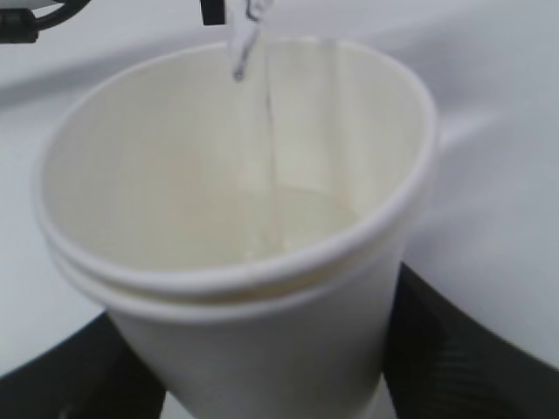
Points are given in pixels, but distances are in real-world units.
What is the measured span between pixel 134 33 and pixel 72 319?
1.179ft

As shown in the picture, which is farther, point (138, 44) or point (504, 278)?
point (138, 44)

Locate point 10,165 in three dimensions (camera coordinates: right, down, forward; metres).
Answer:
(-0.176, -0.018, 0.280)

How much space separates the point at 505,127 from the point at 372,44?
145mm

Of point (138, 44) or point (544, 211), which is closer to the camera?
point (544, 211)

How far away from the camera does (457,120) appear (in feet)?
0.83

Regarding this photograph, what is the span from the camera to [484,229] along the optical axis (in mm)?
186

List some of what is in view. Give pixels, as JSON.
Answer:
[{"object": "cup", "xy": [254, 332]}, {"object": "stream", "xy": [245, 44]}]

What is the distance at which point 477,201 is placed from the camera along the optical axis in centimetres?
20.0

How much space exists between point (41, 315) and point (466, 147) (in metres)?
0.22

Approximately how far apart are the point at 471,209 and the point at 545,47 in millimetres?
186

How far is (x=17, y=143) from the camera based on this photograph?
302mm

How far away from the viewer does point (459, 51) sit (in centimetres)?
31.9

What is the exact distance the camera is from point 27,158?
0.931 feet

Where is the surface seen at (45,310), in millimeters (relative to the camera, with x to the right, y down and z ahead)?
(-100, 49, 183)

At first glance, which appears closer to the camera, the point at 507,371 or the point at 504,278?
the point at 507,371

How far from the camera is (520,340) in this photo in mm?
146

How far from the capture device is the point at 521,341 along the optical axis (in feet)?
0.48
